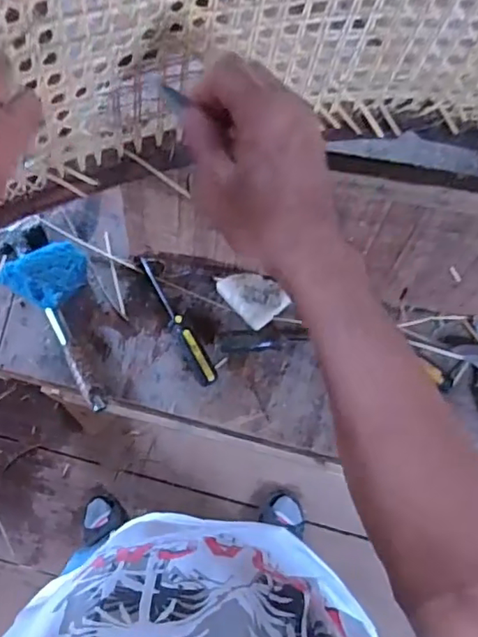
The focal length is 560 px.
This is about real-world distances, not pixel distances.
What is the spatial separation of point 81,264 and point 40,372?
134 millimetres

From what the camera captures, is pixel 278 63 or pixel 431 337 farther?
pixel 431 337

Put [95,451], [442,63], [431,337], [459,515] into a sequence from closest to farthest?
[459,515], [442,63], [431,337], [95,451]

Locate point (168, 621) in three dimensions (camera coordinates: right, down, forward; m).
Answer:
(-0.040, 0.179, 0.296)

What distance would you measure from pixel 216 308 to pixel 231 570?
1.256ft

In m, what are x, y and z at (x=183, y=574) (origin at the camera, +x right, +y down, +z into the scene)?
(-0.037, 0.174, 0.350)

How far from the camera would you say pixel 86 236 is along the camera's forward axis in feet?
2.315

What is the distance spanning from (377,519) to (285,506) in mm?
944

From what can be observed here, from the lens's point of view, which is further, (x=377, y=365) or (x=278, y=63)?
(x=278, y=63)

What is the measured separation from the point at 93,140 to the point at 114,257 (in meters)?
0.218

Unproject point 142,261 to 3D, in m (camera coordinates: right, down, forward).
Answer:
(-0.116, -0.056, 0.688)

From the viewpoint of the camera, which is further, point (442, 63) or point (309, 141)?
point (442, 63)

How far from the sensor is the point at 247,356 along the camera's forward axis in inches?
26.43

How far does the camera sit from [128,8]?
415mm

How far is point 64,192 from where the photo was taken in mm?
517

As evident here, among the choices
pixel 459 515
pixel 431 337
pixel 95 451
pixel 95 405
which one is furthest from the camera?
pixel 95 451

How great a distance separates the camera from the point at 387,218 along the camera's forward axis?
1.936 feet

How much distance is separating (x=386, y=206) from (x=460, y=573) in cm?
35.4

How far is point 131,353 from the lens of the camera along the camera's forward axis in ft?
2.199

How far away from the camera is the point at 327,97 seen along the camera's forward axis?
1.820 feet

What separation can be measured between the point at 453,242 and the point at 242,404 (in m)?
0.258

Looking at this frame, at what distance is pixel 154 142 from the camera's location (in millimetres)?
530

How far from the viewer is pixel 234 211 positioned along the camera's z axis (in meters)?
0.379
